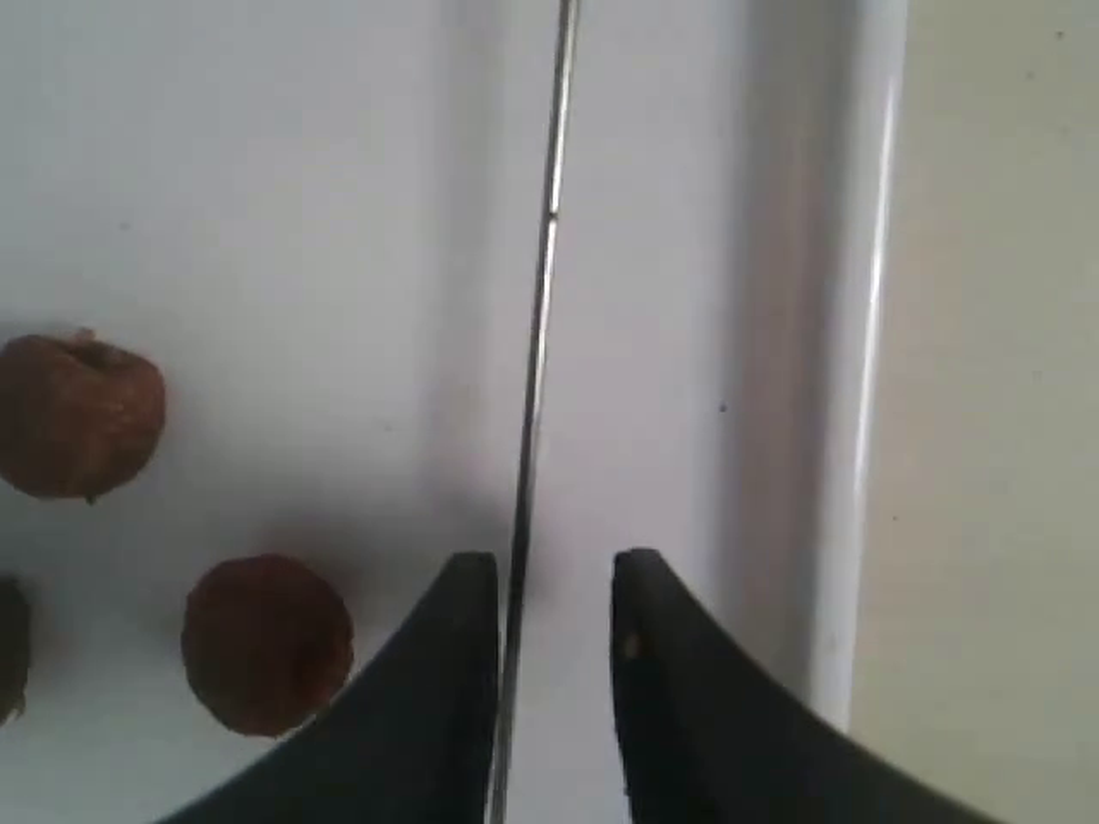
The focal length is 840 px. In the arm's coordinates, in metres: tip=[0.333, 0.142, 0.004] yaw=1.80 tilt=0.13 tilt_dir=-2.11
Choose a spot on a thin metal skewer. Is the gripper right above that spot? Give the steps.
Thin metal skewer: pixel (567, 59)
Where the gripper would land: (565, 553)
Gap right in the image ≈ -0.003 m
Gap up in the image ≈ 0.077 m
Image right, in the arm's axes = (cos(yaw), sin(yaw)) = (cos(1.80), sin(1.80)) = (-0.227, 0.974)
Image up, in the arm's axes = (-sin(yaw), cos(yaw)) = (-0.974, -0.227)
Move = gap right × image right + gap up × image up = -0.003 × (-0.227, 0.974) + 0.077 × (-0.974, -0.227) = (-0.074, -0.020) m
New position = tip + move = (0.333, 0.142) + (-0.074, -0.020) = (0.259, 0.122) m
Distance to move = √((-0.074)² + (-0.020)²) = 0.077 m
Lined up (within 0.02 m)? 0.077 ≥ 0.02, so no
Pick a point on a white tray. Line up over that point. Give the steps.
White tray: pixel (277, 196)
Where the gripper would land: (565, 553)
Gap right in the image ≈ -0.046 m
Gap up in the image ≈ 0.056 m
Image right, in the arm's axes = (cos(yaw), sin(yaw)) = (cos(1.80), sin(1.80)) = (-0.227, 0.974)
Image up, in the arm's axes = (-sin(yaw), cos(yaw)) = (-0.974, -0.227)
Move = gap right × image right + gap up × image up = -0.046 × (-0.227, 0.974) + 0.056 × (-0.974, -0.227) = (-0.044, -0.058) m
New position = tip + move = (0.333, 0.142) + (-0.044, -0.058) = (0.289, 0.084) m
Distance to move = √((-0.044)² + (-0.058)²) = 0.073 m
Already lined up (within 0.02 m)? 0.073 ≥ 0.02, so no
